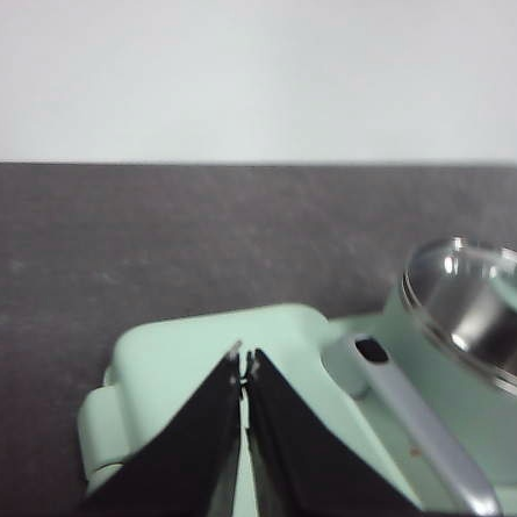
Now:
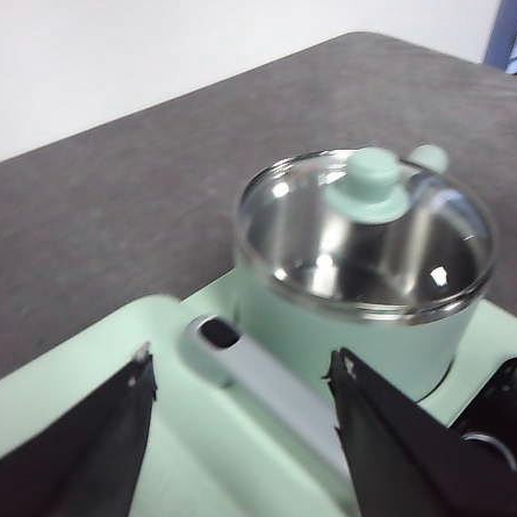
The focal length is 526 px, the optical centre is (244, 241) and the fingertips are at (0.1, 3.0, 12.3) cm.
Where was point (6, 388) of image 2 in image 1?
[170, 330]
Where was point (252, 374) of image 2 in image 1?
[393, 392]
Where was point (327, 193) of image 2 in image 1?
[493, 278]
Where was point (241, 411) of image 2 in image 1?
[365, 422]
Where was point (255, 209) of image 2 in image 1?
[422, 269]
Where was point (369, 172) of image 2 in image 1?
out of view
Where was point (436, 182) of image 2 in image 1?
out of view
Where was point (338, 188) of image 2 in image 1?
[504, 278]
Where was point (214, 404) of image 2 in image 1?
[344, 407]
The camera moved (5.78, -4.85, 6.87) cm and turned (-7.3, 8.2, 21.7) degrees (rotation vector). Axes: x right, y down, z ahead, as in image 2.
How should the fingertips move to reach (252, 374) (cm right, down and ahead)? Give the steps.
Same point in image 1: (393, 392)
Lens distortion: small
With the camera's turn undone = (393, 392) rotated by (7.3, -8.2, -21.7) degrees = (344, 271)
Shift in y = 271 − 374 = -103 px
Pixels from centre = 271 − 241 = 30 px
Depth = (focal length × move down − pixels from centre × move ahead) ÷ shift = (526 × (-4.85) − 30 × 6.87) ÷ (-103) = (-2551.1 − 206.1) ÷ (-103) = -2757.2 ÷ (-103) = 26.8 cm
Right of the camera = (x − centre x) × depth ÷ focal length = (252 − 244) × 26.8 ÷ 526 = 0.4 cm
Down from the camera = (y − centre y) × depth ÷ focal length = (374 − 241) × 26.8 ÷ 526 = 6.8 cm
Offset = (right, down, depth) − fingertips = (0.4, 6.8, 26.8) − (0.1, 3.0, 12.3) = (0.3, 3.8, 14.5) cm
If I closed now, would that point be between the fingertips? no
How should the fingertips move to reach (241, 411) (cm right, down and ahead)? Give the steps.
Same point in image 1: (365, 422)
Lens distortion: small
With the camera's turn undone = (365, 422) rotated by (7.3, -8.2, -21.7) degrees = (329, 307)
Shift in y = 307 − 411 = -104 px
Pixels from centre = 307 − 241 = 66 px
Depth = (focal length × move down − pixels from centre × move ahead) ÷ shift = (526 × (-4.85) − 66 × 6.87) ÷ (-104) = (-2551.1 − 453.42) ÷ (-104) = -3004.52 ÷ (-104) = 28.9 cm
Right of the camera = (x − centre x) × depth ÷ focal length = (241 − 244) × 28.9 ÷ 526 = -0.2 cm
Down from the camera = (y − centre y) × depth ÷ focal length = (411 − 241) × 28.9 ÷ 526 = 9.3 cm
Offset = (right, down, depth) − fingertips = (-0.2, 9.3, 28.9) − (0.1, 3.0, 12.3) = (-0.3, 6.3, 16.6) cm
If I closed now, would that point be between the fingertips? no
